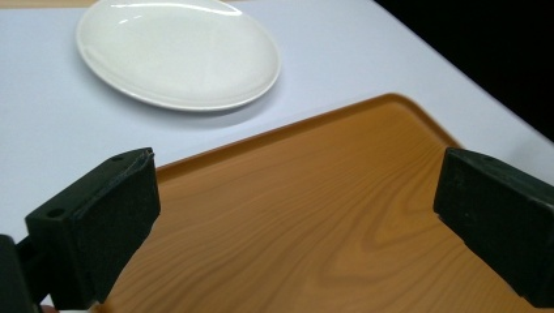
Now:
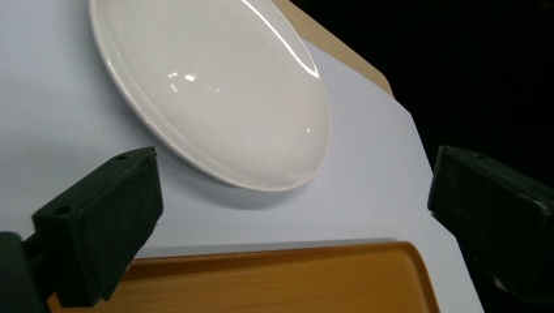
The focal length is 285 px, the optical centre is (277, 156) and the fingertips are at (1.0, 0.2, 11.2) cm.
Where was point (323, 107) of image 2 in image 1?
[258, 30]
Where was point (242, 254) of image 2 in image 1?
[245, 139]
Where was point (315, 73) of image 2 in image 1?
[237, 12]
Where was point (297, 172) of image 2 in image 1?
[267, 79]
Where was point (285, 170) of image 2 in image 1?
[258, 82]
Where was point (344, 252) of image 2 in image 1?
[328, 118]
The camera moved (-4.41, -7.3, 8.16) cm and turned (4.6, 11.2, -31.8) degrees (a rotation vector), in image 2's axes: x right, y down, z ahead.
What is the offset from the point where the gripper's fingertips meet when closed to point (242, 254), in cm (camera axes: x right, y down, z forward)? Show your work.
Same point in image 1: (245, 139)
Lens distortion: small
Without the rotation = (245, 139) rotated by (-4.6, -11.2, 31.8) degrees = (198, 130)
Parallax in y = 130 - 254 = -124 px
Pixels from centre = 130 - 156 = -26 px
Depth = (focal length * move down - pixels from centre * move ahead) / parallax = (285 * (-7.3) - (-26) * 8.16) / (-124) = (-2080.5 - (-212.16)) / (-124) = -1868.34 / (-124) = 15.1 cm
Right of the camera = (x - centre x) * depth / focal length = (242 - 277) * 15.1 / 285 = -1.9 cm
Down from the camera = (y - centre y) * depth / focal length = (254 - 156) * 15.1 / 285 = 5.2 cm
From the fingertips = (right, down, depth) - fingertips = (-1.9, 5.2, 15.1) - (1.0, 0.2, 11.2) = (-2.9, 5.0, 3.9) cm
Would closing now pinch that exact spot? no
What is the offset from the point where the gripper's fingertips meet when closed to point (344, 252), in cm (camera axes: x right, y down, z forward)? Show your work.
Same point in image 1: (328, 118)
Lens distortion: small
Without the rotation = (328, 118) rotated by (-4.6, -11.2, 31.8) degrees = (280, 157)
Parallax in y = 157 - 252 = -95 px
Pixels from centre = 157 - 156 = 1 px
Depth = (focal length * move down - pixels from centre * move ahead) / parallax = (285 * (-7.3) - 1 * 8.16) / (-95) = (-2080.5 - 8.16) / (-95) = -2088.66 / (-95) = 22.0 cm
Right of the camera = (x - centre x) * depth / focal length = (344 - 277) * 22.0 / 285 = 5.2 cm
Down from the camera = (y - centre y) * depth / focal length = (252 - 156) * 22.0 / 285 = 7.4 cm
From the fingertips = (right, down, depth) - fingertips = (5.2, 7.4, 22.0) - (1.0, 0.2, 11.2) = (4.2, 7.2, 10.8) cm
Would closing now pinch that exact spot? no
